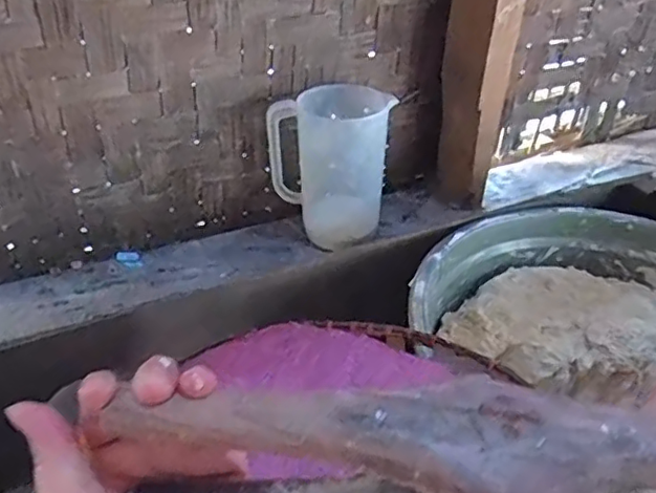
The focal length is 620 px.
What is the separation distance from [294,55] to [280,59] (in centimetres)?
1.9

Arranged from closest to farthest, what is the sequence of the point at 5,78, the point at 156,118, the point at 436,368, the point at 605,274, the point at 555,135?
the point at 436,368
the point at 5,78
the point at 156,118
the point at 605,274
the point at 555,135

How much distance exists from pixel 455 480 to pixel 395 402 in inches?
1.50

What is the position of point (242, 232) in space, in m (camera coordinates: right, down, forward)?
(-0.115, -0.019, 0.835)

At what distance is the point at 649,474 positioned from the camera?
0.799 ft

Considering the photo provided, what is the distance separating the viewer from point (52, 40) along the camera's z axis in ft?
1.994

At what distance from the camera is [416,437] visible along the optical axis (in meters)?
0.248

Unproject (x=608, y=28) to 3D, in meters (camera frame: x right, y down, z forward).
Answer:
(0.432, -0.335, 0.961)

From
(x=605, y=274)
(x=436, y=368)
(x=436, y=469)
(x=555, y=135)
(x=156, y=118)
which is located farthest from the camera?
(x=555, y=135)

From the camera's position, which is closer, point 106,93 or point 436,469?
point 436,469

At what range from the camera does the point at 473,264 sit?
72.7 cm

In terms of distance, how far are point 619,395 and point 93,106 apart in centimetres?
65.1

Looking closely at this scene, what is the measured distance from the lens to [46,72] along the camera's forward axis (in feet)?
2.049

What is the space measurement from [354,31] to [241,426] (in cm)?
59.7

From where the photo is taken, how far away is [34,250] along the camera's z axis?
74.2cm

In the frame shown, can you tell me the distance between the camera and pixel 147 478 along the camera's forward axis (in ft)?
0.949

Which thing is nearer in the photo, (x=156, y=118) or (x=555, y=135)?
(x=156, y=118)

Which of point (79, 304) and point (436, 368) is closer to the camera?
point (436, 368)

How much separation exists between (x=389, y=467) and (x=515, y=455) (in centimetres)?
4.9

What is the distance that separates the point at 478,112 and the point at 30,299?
1.960 ft

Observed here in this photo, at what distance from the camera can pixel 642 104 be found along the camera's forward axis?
3.609 ft

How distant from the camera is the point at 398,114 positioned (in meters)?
0.851

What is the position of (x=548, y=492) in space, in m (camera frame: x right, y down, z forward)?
(0.084, 0.094, 0.238)
